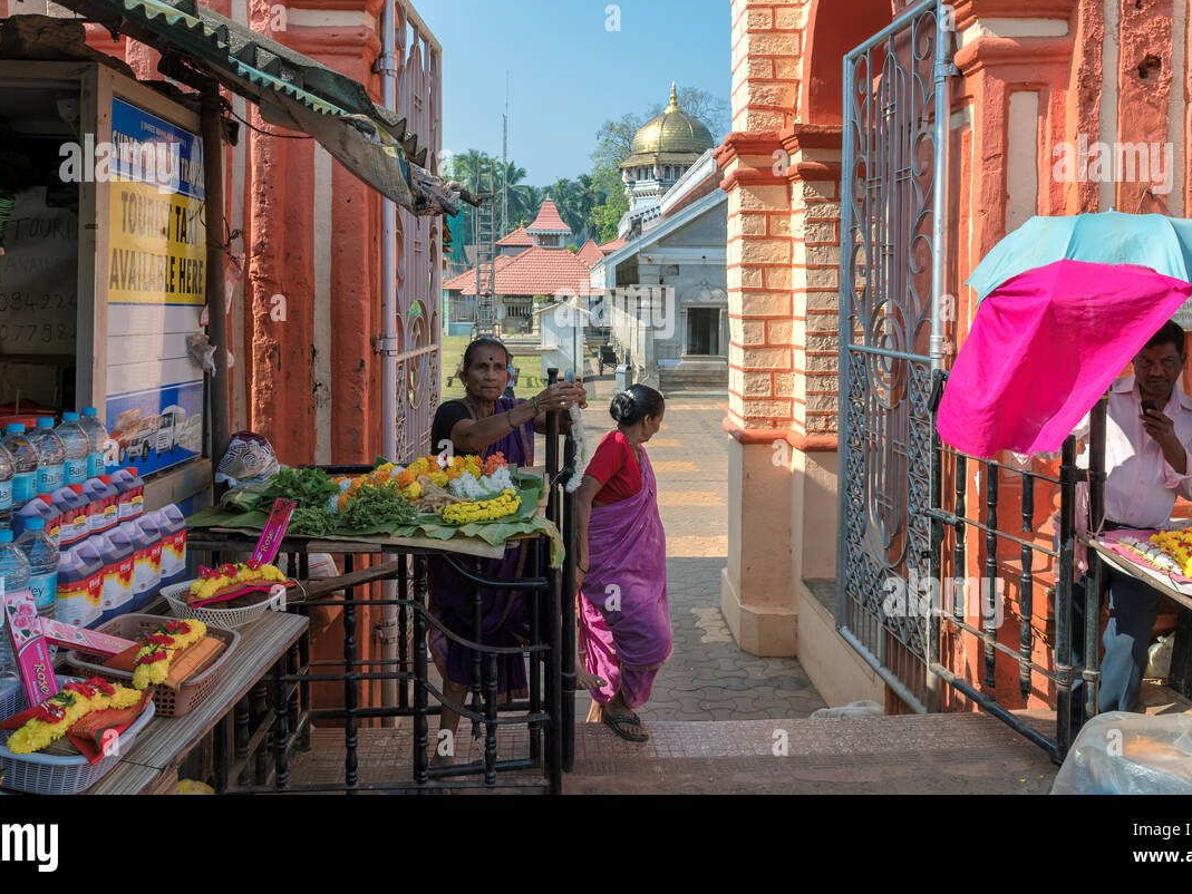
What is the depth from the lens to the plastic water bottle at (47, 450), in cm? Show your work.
Edge pixels: (42, 416), (54, 490)
Actual size parallel to the image plane ≈ 22.9 cm
Apparent size = √((54 - 42)² + (490 - 416)²) = 75 px
Focal length ≈ 930 px
Depth = focal length × actual size / apparent size = 930 × 22.9 / 75 = 284.0 cm
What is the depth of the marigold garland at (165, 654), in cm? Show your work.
Edge pixels: (193, 618), (133, 686)
Actual size parallel to the image plane ≈ 23.6 cm
Apparent size = √((193 - 133)² + (686 - 618)²) = 91 px
Depth = focal length × actual size / apparent size = 930 × 23.6 / 91 = 241.2 cm
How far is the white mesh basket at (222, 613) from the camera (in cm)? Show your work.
Edge pixels: (160, 593), (286, 600)
Actual size parallel to the image plane ≈ 40.4 cm
Apparent size = √((286 - 160)² + (600 - 593)²) = 126 px
Depth = focal length × actual size / apparent size = 930 × 40.4 / 126 = 298.2 cm
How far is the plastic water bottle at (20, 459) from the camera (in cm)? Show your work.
Edge pixels: (16, 421), (28, 502)
Actual size parallel to the image plane ≈ 24.6 cm
Apparent size = √((28 - 16)² + (502 - 421)²) = 82 px
Depth = focal length × actual size / apparent size = 930 × 24.6 / 82 = 279.0 cm
